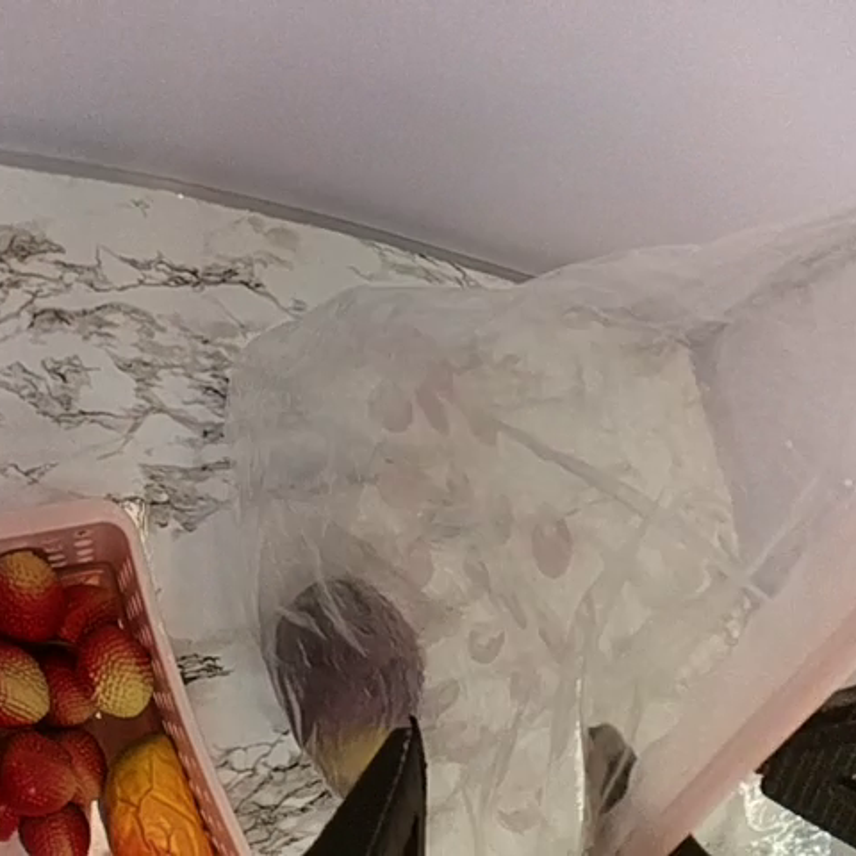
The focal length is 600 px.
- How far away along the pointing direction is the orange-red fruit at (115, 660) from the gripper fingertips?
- The approach depth from the fingertips to the orange-red fruit at (115, 660) is about 8.4 cm.
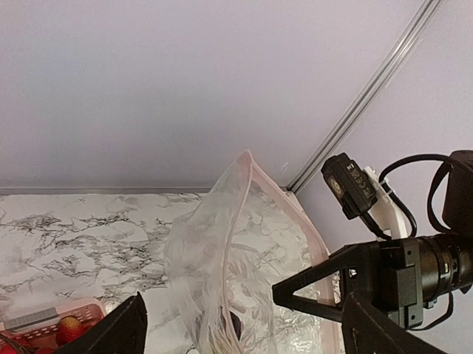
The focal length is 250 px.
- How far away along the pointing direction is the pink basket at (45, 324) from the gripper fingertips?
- The approach depth from the fingertips to the pink basket at (45, 324) is about 5.8 cm.
